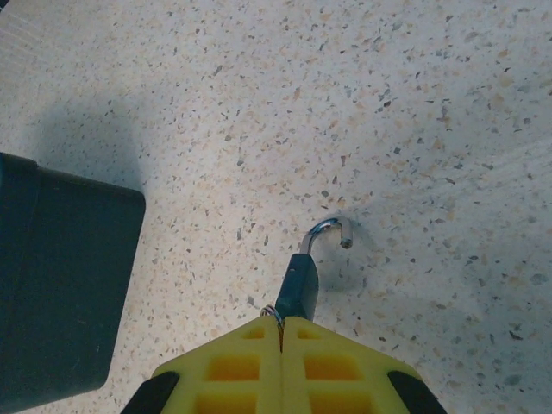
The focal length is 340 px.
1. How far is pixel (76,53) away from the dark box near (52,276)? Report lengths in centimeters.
22.6 cm
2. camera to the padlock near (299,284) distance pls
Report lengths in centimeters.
10.2 cm
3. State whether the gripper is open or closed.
The gripper is closed.
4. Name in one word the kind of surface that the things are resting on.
Countertop
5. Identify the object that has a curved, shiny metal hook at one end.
It is an open padlock.
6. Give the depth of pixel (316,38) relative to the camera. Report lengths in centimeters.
15.8 cm
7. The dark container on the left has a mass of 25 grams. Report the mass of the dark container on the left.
25 grams
